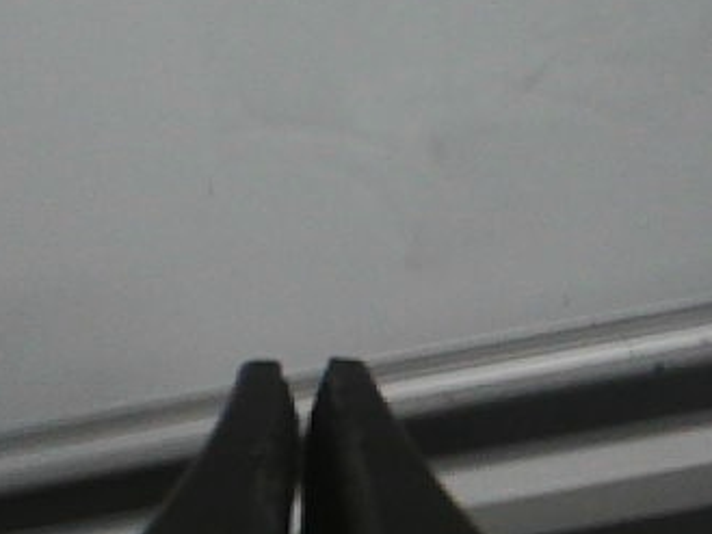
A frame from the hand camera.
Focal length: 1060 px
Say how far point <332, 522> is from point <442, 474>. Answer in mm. 213 mm.
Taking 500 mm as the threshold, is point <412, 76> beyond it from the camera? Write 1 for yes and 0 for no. 0
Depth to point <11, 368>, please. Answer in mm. 258 mm.
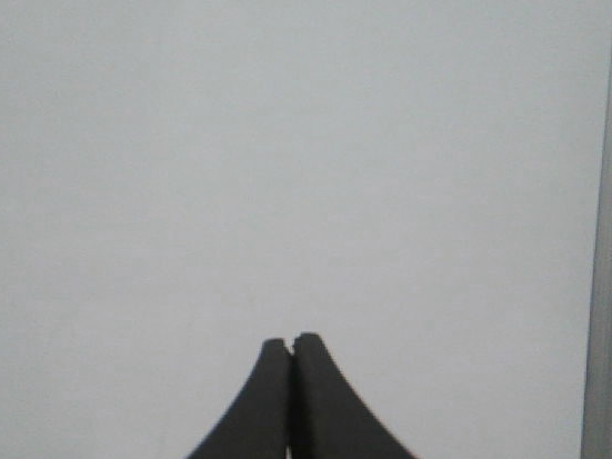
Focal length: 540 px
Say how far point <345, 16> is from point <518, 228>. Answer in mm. 151 mm.
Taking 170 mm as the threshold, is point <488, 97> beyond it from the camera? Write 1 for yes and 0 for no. 1
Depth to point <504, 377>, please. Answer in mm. 317 mm.
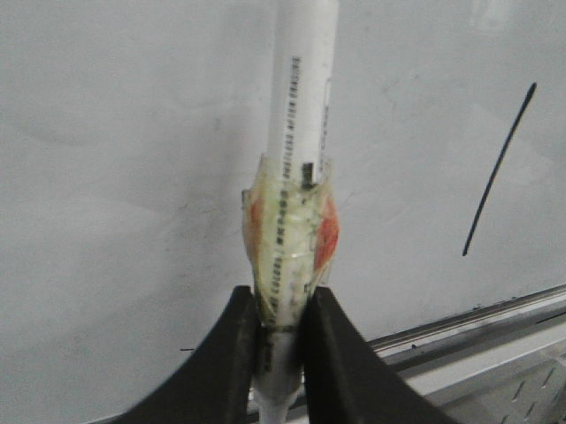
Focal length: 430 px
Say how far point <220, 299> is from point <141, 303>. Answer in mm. 28 mm.
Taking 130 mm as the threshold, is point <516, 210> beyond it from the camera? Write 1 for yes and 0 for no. 1
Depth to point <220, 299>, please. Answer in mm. 158 mm.
